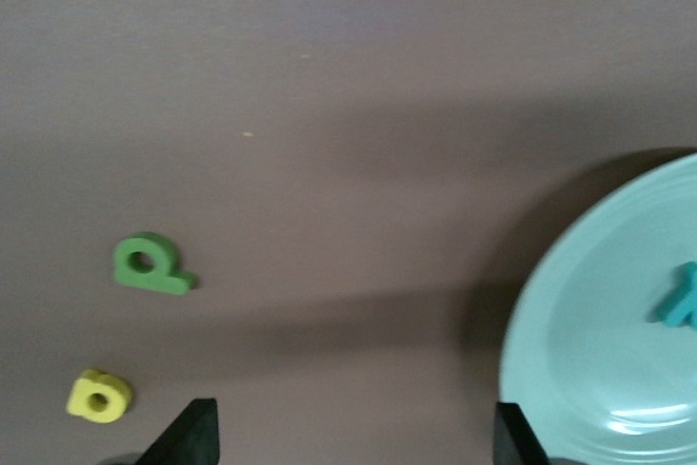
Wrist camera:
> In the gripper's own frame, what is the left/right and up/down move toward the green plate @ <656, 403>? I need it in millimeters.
155 millimeters to the right and 38 millimeters down
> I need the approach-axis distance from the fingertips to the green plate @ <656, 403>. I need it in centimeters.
Around 8.3 centimeters
